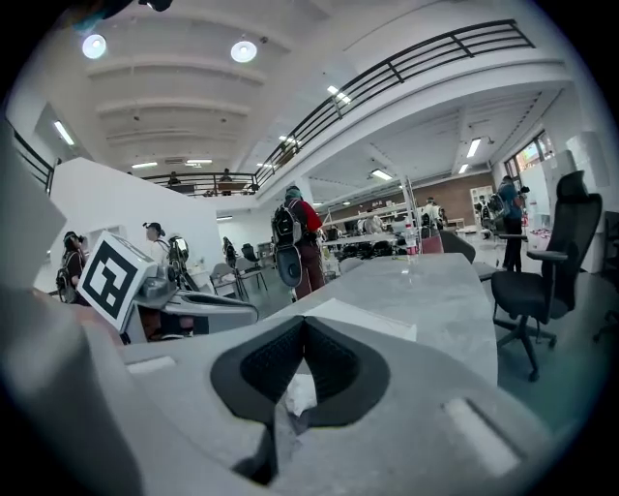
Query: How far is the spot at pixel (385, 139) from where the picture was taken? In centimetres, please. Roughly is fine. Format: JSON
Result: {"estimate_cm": 238}
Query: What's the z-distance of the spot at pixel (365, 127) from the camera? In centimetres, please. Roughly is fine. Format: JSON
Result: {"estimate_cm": 186}
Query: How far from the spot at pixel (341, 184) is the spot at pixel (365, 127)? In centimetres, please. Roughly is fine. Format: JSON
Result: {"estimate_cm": 272}
